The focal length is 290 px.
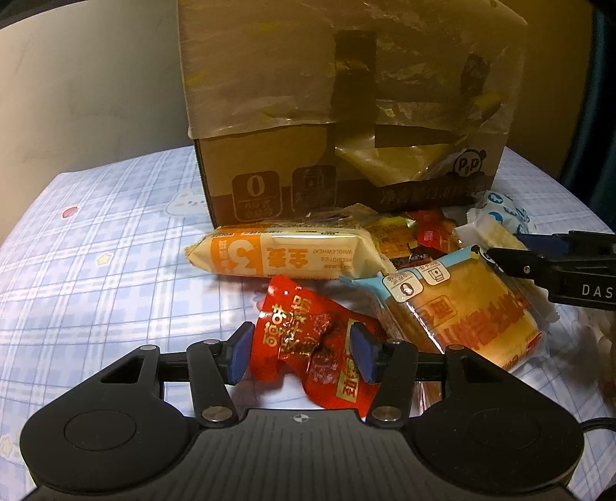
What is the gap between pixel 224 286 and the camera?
196 mm

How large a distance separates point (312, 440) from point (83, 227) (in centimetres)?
33.0

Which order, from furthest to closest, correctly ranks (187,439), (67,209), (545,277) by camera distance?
1. (67,209)
2. (545,277)
3. (187,439)

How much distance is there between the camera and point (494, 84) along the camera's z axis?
16.8 centimetres

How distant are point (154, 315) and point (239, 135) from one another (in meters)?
0.13

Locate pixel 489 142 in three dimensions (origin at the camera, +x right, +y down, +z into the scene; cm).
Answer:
(17.5, -10.9, 21.1)

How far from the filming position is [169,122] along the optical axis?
1138 mm

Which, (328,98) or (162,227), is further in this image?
(162,227)

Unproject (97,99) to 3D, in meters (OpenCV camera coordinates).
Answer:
(-0.758, -0.597, 0.747)

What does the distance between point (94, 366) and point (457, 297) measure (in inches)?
8.81

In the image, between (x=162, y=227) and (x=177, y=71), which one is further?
(x=177, y=71)

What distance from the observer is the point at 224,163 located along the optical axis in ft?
0.61

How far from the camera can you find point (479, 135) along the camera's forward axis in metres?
0.20

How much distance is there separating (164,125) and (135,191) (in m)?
1.06

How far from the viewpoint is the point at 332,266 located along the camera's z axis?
16.6 cm

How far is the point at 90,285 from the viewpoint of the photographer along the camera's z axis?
0.20 meters

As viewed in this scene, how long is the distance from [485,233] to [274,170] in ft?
0.54

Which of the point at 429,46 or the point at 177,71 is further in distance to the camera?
the point at 177,71

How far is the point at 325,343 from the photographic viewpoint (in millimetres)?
144

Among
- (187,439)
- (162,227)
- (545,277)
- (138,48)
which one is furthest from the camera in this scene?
(138,48)

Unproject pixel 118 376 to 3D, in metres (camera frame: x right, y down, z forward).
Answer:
(-0.058, 0.037, 0.073)

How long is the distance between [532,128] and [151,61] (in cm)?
138.2

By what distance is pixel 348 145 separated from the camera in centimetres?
18.7
